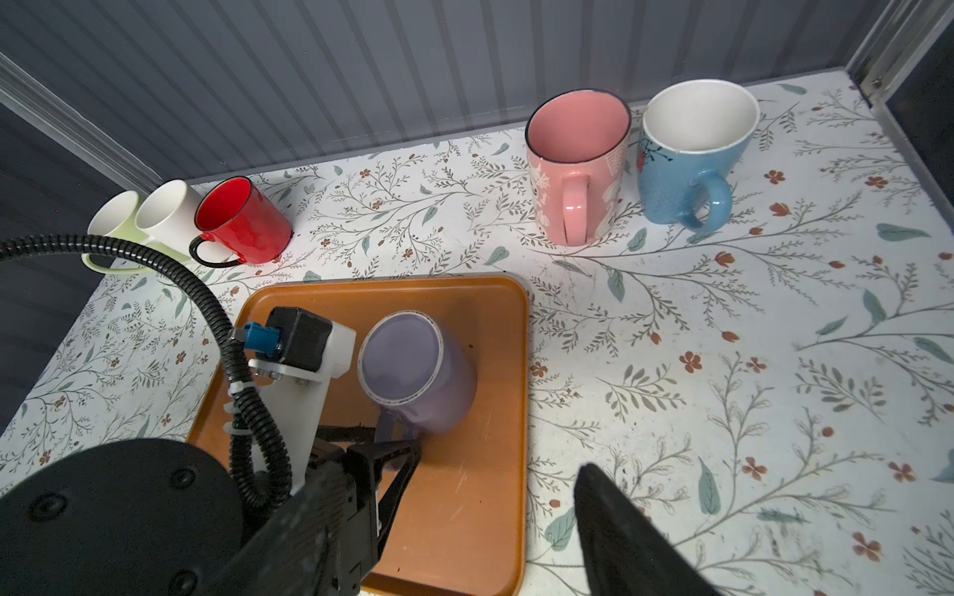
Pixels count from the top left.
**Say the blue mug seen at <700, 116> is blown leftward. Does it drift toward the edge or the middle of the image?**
the middle

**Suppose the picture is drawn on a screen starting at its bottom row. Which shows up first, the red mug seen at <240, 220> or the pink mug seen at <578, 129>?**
the red mug

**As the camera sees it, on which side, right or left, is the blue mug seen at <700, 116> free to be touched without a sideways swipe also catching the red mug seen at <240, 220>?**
right

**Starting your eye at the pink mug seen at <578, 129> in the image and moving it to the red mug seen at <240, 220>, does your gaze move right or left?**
left

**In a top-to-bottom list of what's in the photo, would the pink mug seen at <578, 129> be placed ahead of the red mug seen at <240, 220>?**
yes

